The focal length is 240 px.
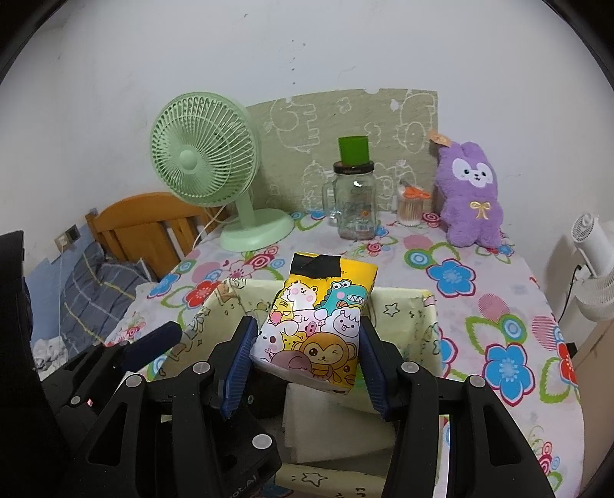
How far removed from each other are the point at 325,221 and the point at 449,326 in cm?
34.6

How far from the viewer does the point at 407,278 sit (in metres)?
0.32

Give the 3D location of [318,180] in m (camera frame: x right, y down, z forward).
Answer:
(0.030, -0.190, 0.526)

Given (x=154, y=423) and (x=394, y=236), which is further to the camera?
(x=394, y=236)

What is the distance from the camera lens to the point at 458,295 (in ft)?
0.91

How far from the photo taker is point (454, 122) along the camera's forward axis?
35.4cm

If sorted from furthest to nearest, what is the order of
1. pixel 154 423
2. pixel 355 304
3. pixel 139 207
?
pixel 139 207 > pixel 355 304 > pixel 154 423

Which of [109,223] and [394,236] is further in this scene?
[109,223]

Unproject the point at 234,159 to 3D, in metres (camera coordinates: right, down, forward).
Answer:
(-0.109, -0.159, 0.328)

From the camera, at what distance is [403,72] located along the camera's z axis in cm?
32.6

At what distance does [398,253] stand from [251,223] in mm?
305

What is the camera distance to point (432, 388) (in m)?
0.06

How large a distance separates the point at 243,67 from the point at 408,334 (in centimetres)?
59.7

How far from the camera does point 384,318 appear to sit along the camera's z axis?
190 millimetres

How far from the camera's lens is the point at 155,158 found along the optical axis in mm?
340

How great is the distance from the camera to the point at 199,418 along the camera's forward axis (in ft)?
0.17

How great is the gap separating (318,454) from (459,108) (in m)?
0.59

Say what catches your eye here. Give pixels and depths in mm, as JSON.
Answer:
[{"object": "flowered tablecloth", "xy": [499, 307], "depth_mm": 239}]
